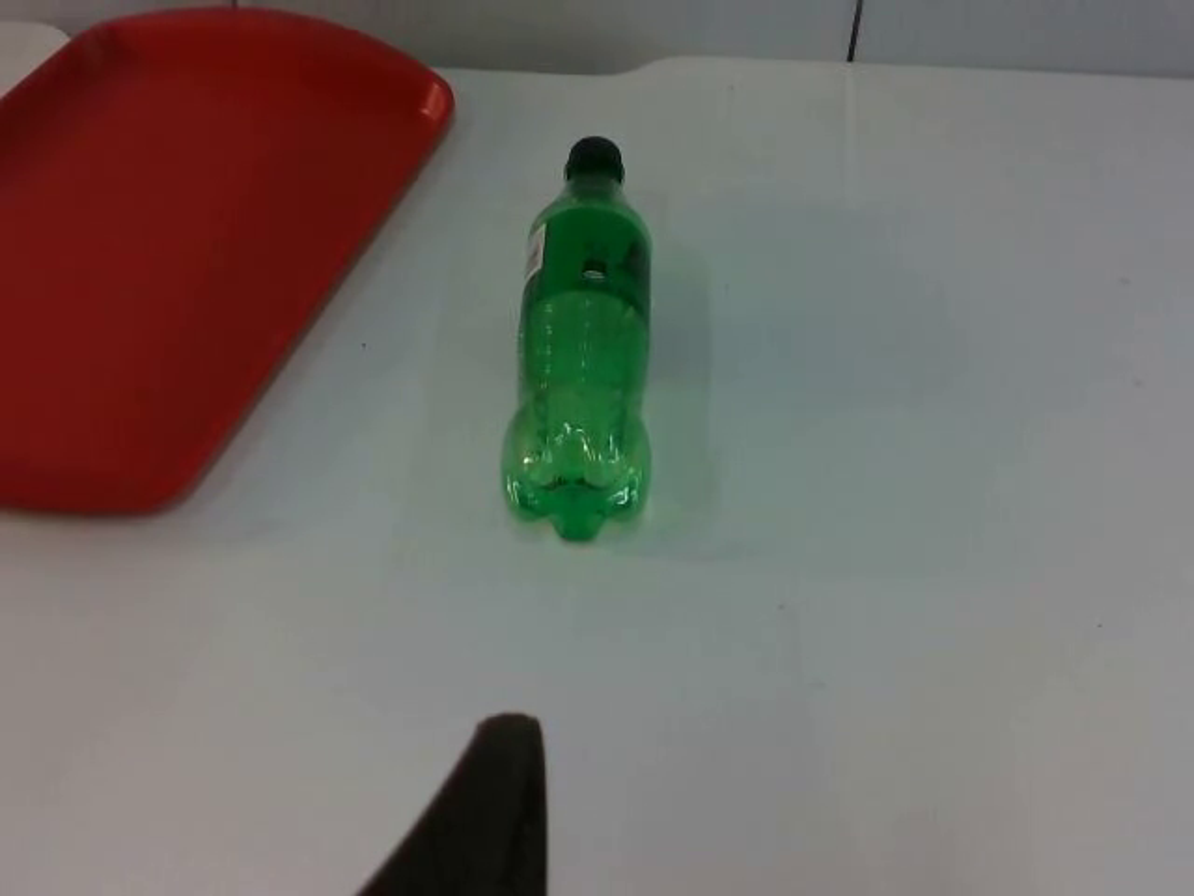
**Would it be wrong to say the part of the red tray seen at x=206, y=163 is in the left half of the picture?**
no

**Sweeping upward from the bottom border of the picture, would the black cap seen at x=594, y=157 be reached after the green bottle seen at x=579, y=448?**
yes

